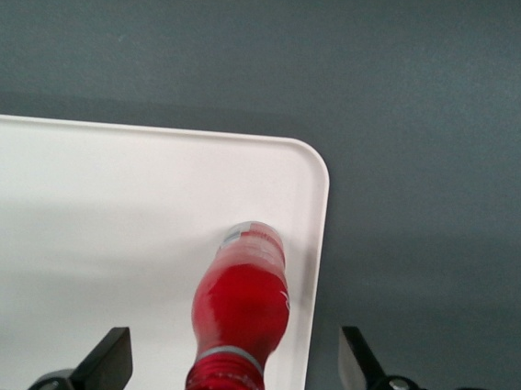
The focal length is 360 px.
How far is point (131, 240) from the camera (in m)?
0.30
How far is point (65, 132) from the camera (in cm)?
28.4
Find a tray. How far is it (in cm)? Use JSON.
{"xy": [91, 225], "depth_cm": 29.7}
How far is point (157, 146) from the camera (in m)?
0.28
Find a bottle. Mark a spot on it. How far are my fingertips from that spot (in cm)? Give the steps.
Where the fingertips would meet: at (232, 333), depth ≈ 15.5 cm
Bottle: at (241, 301), depth ≈ 16.4 cm
Ahead = object depth - fingertip depth = 16.4 - 15.5 = 0.9 cm
Right of the fingertips ≈ 0.4 cm
Down from the fingertips ≈ -1.2 cm
Total distance = √(ahead² + right² + down²) = √(0.9² + 0.4² + (-1.2)²) = 1.6 cm
